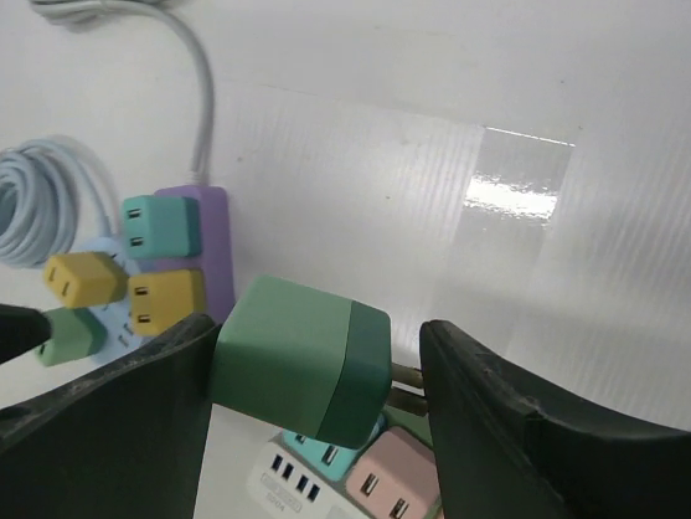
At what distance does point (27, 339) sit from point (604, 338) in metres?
0.289

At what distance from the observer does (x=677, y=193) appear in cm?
24.3

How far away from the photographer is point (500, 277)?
282 mm

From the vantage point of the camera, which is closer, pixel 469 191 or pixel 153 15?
pixel 469 191

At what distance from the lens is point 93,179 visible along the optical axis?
0.428 metres

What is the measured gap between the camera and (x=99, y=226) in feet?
1.327

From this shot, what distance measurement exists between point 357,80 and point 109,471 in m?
0.287

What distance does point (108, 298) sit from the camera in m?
0.365

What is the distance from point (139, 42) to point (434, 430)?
1.307ft

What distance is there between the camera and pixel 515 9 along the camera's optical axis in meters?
0.271

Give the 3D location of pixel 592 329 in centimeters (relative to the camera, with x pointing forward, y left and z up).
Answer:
(26.3, -13.2, -3.7)

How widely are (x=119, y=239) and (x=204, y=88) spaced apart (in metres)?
0.136

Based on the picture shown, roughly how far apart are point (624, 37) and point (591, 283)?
0.414 ft

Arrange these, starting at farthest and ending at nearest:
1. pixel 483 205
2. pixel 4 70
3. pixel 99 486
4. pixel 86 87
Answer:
pixel 4 70 > pixel 86 87 > pixel 483 205 > pixel 99 486

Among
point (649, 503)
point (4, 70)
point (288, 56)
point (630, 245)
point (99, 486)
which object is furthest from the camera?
point (4, 70)

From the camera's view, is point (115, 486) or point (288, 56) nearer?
point (115, 486)

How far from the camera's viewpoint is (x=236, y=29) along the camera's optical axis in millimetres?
353

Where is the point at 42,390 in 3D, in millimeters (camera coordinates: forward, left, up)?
(481, 309, -133)

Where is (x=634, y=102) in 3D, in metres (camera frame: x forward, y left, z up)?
(0.250, -0.146, 0.079)

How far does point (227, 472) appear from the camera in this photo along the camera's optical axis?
0.379 metres

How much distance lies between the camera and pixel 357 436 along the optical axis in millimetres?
127

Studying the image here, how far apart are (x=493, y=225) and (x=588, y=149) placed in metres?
0.062
